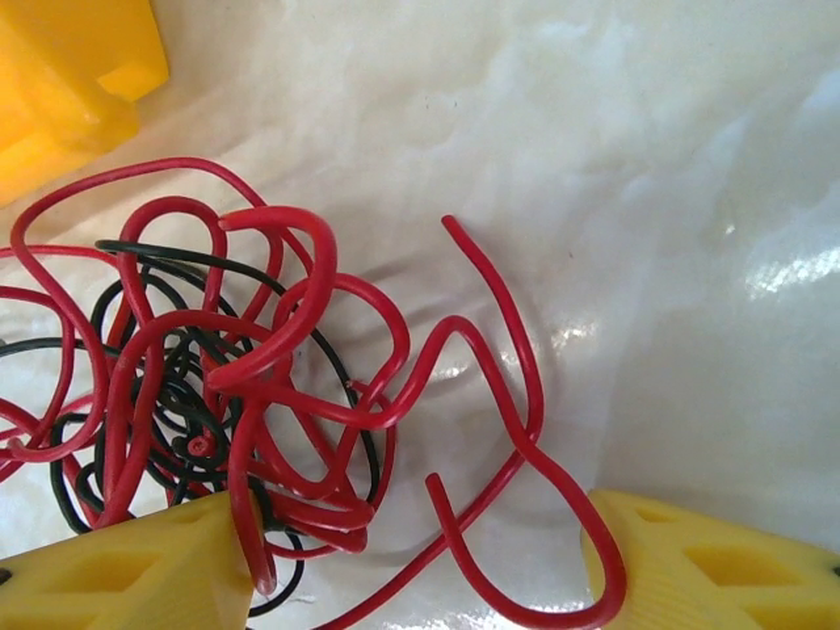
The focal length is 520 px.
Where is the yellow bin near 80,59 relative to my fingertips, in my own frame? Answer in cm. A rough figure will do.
Left by 6 cm, up by 7 cm and forward by 4 cm.

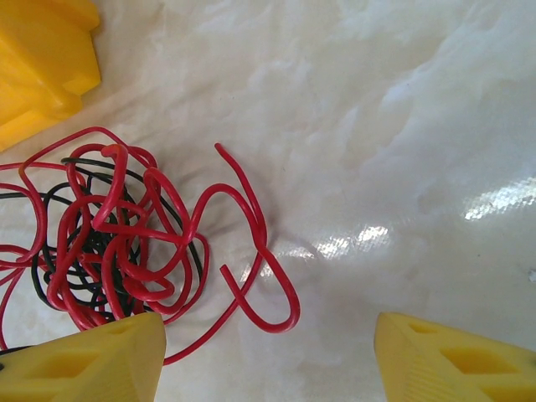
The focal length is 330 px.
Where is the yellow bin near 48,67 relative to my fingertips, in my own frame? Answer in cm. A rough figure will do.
Left by 9 cm, up by 7 cm and forward by 7 cm.

